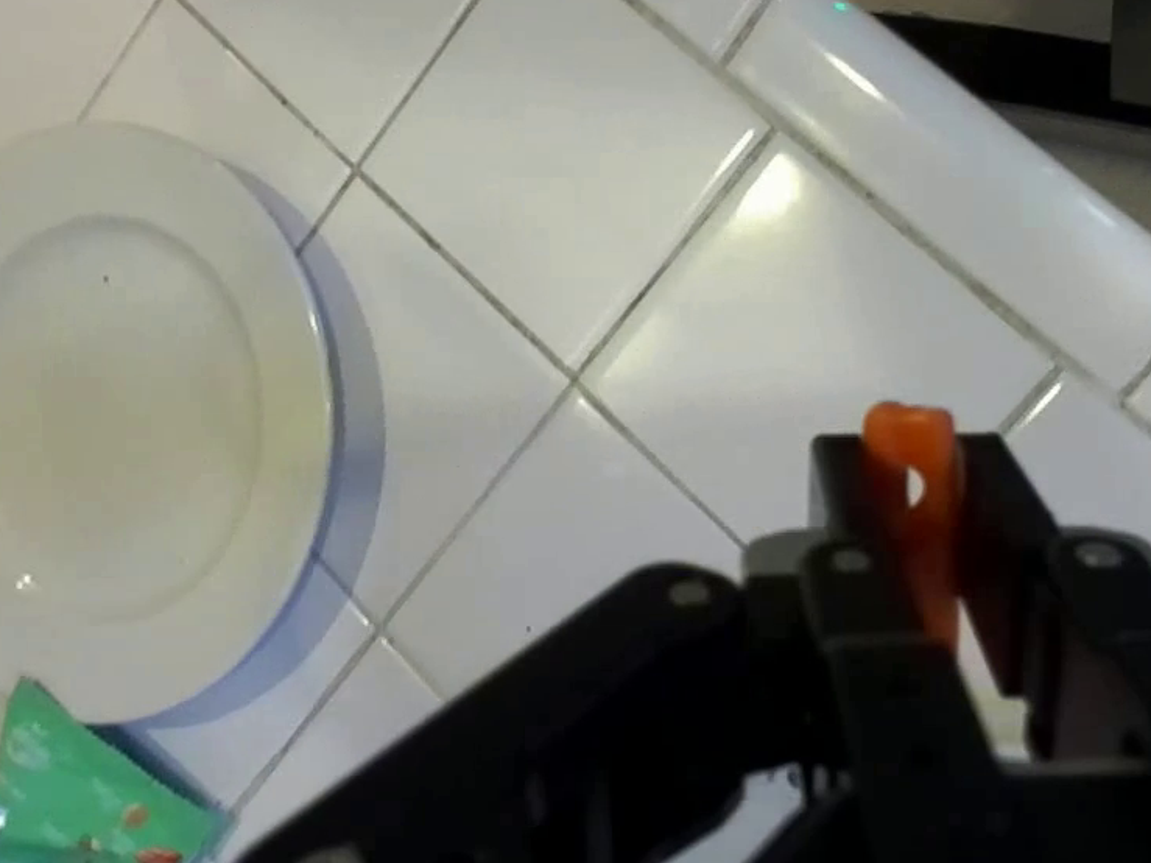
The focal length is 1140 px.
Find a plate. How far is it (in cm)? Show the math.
Position in the image: (100, 374)
Endpoints: (100, 125), (100, 722)
Apparent size = 722 - 125 = 597 px
Physical size ≈ 21.0 cm
Distance = focal length * physical size / apparent size = 1140 * 21.0 / 597 = 40.1 cm
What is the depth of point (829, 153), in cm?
34.8
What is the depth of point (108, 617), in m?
0.407
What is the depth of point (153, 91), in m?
0.432
